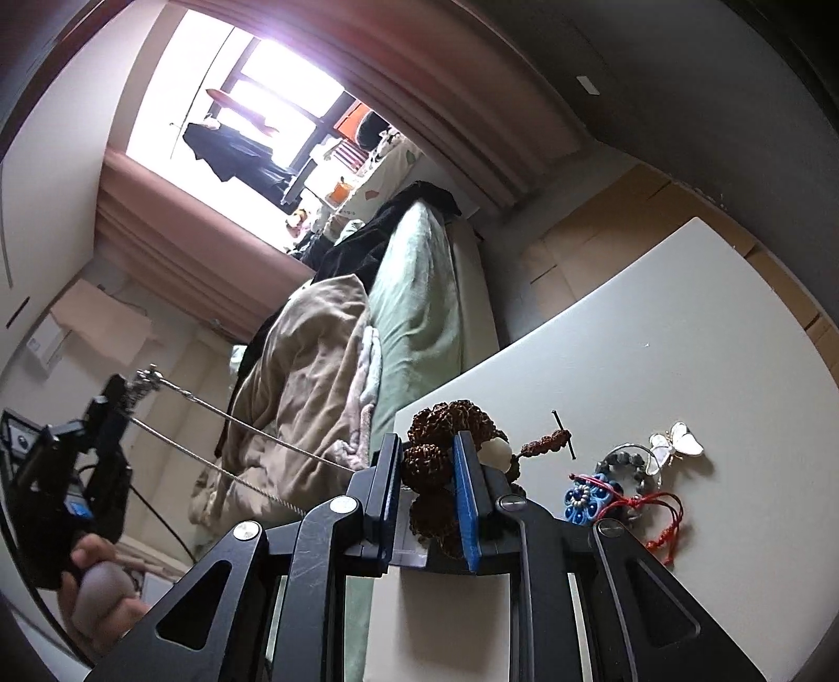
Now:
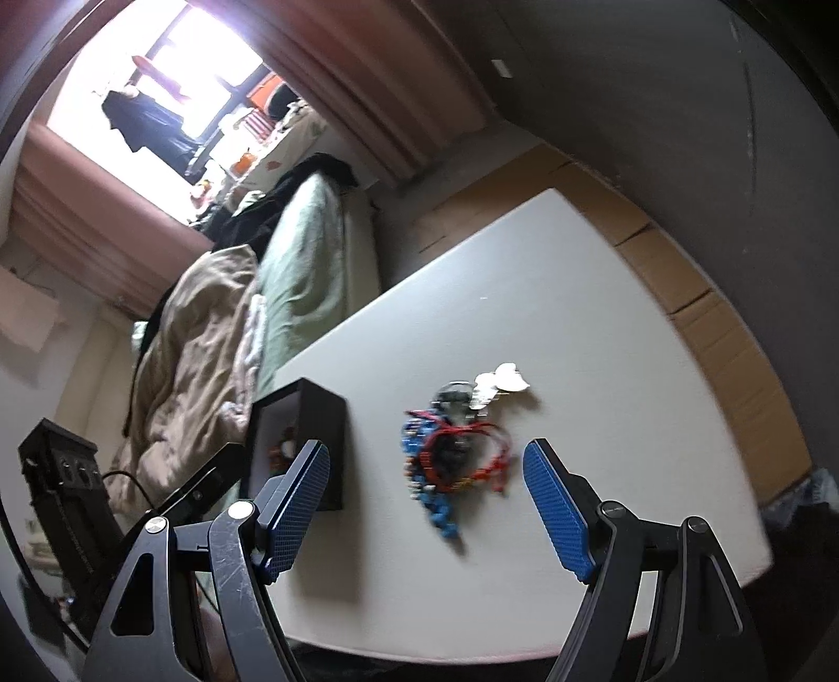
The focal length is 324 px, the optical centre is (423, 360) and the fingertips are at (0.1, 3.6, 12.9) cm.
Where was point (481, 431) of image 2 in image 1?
[657, 501]
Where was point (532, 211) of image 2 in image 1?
[680, 246]
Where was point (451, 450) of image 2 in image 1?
[618, 519]
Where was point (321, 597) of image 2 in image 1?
[438, 663]
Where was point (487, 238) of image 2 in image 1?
[634, 276]
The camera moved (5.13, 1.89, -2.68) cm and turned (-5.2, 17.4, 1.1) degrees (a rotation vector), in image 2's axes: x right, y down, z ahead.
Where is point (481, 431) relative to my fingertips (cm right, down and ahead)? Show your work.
Same point in image 1: (657, 501)
Lens distortion: too large to triangulate
Depth ≈ 20.6 cm
Right of the camera = (x − centre x) × depth / focal length = (481 − 423) × 20.6 / 324 = 3.7 cm
Down from the camera = (y − centre y) × depth / focal length = (431 − 360) × 20.6 / 324 = 4.5 cm
Offset = (right, down, depth) − fingertips = (3.7, 4.5, 20.6) − (0.1, 3.6, 12.9) = (3.6, 0.9, 7.7) cm
Between the fingers? no
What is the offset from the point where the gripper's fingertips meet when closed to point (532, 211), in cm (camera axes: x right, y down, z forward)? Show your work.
Same point in image 1: (680, 246)
Lens distortion: too large to triangulate
Depth ≈ 28.1 cm
Right of the camera ≈ 10.7 cm
Down from the camera ≈ -14.7 cm
Offset = (right, down, depth) − fingertips = (10.7, -14.7, 28.1) − (0.1, 3.6, 12.9) = (10.6, -18.3, 15.2) cm
Between the fingers? no
